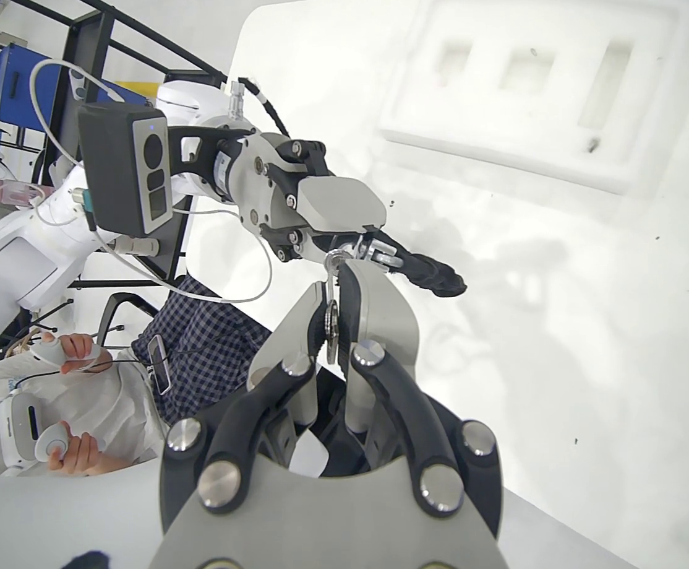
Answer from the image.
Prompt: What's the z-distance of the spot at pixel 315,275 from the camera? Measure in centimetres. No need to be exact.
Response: 52 cm

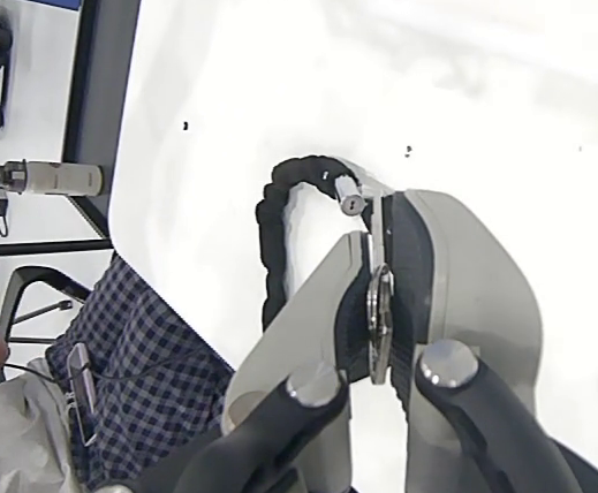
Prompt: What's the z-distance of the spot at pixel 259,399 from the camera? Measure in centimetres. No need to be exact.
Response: 9 cm

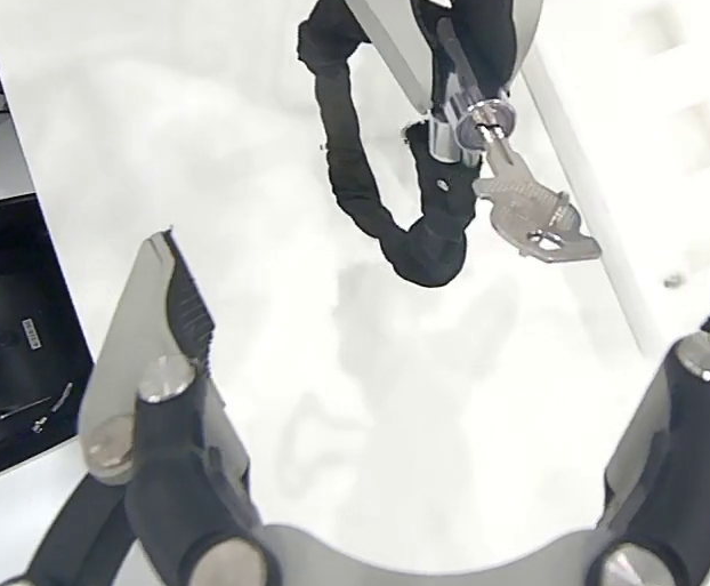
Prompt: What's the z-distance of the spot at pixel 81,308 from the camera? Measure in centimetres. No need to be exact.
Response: 43 cm

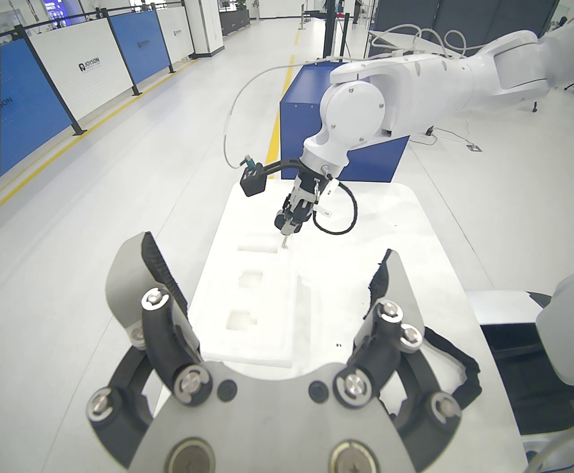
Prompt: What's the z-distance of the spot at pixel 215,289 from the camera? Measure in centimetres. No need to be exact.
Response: 45 cm

